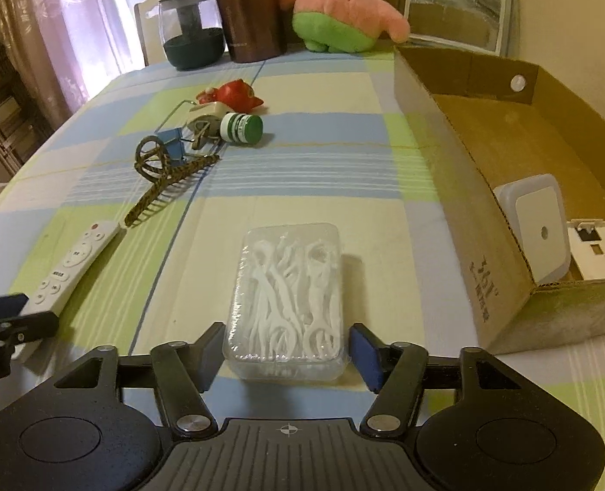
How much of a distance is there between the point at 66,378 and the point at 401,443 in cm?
8.1

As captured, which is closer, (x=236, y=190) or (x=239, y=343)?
(x=239, y=343)

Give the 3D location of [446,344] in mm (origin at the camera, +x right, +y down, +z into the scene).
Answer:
(79, 53, 159)

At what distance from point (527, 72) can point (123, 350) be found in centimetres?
52.3

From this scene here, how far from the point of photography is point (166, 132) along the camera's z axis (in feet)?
0.923

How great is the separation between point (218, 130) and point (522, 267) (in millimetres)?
293

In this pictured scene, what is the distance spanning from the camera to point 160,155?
0.271 metres

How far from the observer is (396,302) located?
181mm

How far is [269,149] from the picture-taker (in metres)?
0.302

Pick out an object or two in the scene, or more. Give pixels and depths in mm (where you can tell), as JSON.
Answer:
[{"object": "blue binder clip", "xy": [172, 150], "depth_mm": 277}, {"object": "pink star plush", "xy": [339, 7], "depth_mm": 411}, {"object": "green cap", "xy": [242, 127], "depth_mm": 292}, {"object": "white square night light", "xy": [534, 230], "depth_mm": 144}, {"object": "white plug adapter", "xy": [597, 253]}, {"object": "cardboard box", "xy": [454, 195], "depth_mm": 192}]

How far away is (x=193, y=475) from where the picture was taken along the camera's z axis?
4.1 centimetres

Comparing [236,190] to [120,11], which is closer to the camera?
[236,190]

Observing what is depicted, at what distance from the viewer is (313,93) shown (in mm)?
384

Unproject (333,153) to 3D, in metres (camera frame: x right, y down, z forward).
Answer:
(0.029, -0.083, 0.286)

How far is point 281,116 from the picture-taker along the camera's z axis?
347mm

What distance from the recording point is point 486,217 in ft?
0.475

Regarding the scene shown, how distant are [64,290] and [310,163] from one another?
0.225 metres

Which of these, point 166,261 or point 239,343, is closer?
point 239,343
